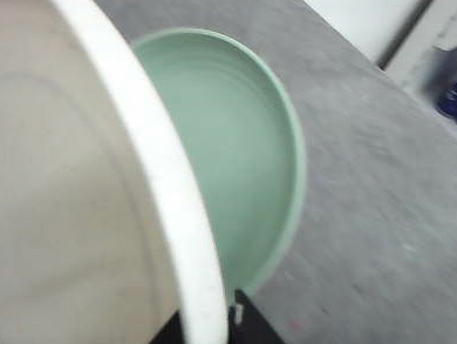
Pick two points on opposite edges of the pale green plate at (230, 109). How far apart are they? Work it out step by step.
Actual size ≈ 16.5 cm
Opposite edges: (195, 28), (281, 257)
Size in the image = √((281 − 195)² + (257 − 28)²) = 245 px
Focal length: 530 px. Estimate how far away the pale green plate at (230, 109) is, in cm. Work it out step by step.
Distance = focal length × actual size / size in the image = 530 × 16.5 / 245 = 35.7 cm
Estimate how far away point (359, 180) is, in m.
0.618
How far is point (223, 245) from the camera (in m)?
0.361
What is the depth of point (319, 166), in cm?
60.8
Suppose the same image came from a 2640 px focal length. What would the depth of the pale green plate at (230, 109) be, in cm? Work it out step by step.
Distance = focal length × actual size / size in the image = 2640 × 16.5 / 245 = 177.8 cm
